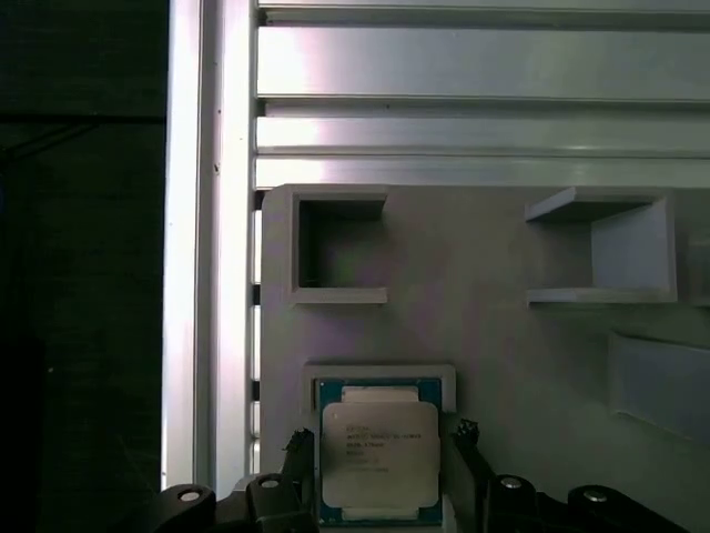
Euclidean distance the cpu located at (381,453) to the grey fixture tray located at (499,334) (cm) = 7
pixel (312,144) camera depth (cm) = 19
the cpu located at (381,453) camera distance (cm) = 16
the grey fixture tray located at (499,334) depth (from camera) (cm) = 18
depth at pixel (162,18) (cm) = 105
